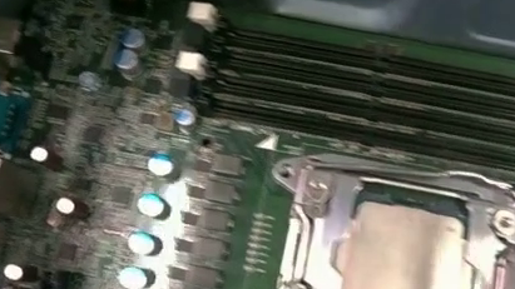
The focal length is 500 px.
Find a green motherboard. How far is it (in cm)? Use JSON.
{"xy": [88, 109], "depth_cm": 19.1}
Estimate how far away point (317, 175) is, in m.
0.185
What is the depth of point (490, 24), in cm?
18.2
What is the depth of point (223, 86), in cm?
18.9
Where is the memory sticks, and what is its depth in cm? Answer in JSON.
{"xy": [400, 85], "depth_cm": 19.2}
